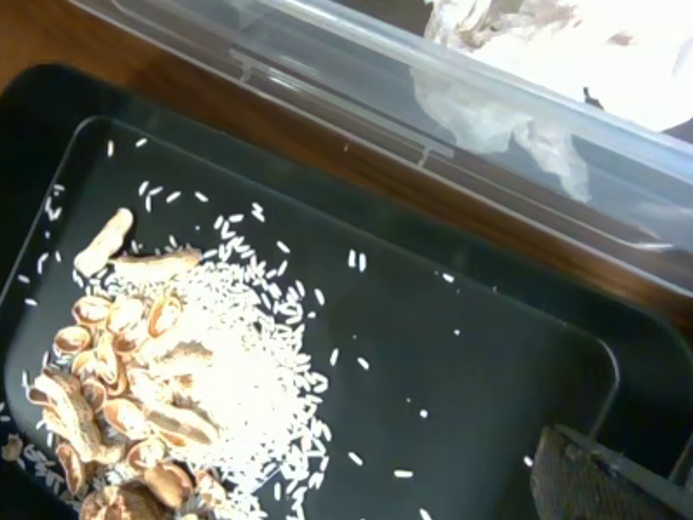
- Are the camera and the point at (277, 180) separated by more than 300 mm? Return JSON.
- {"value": false}
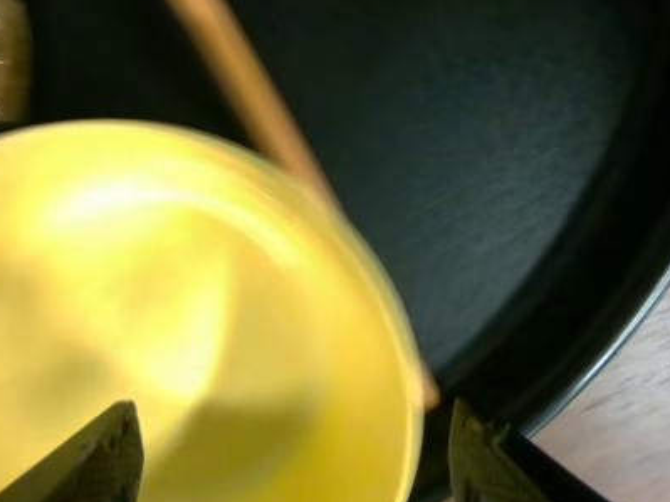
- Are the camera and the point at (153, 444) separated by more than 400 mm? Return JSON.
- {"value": false}
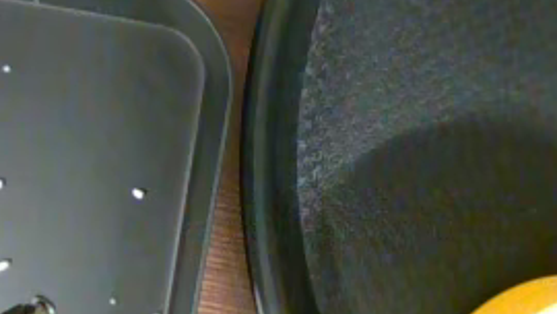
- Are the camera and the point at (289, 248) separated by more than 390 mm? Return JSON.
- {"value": false}
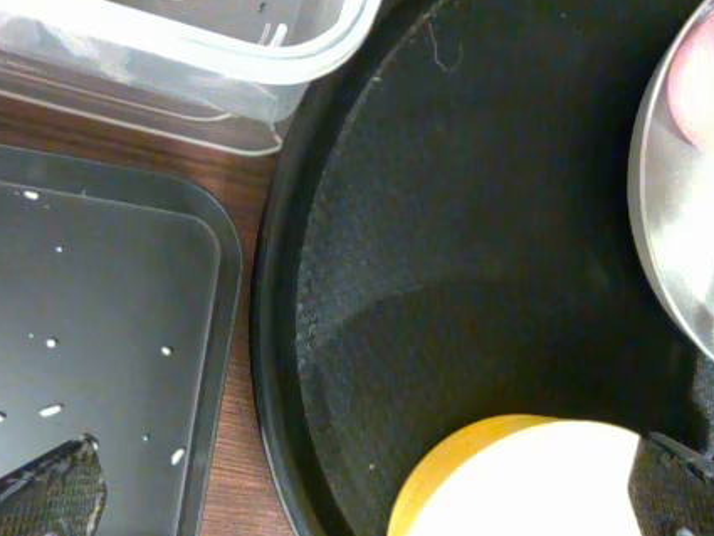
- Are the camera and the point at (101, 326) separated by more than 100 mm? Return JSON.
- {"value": true}
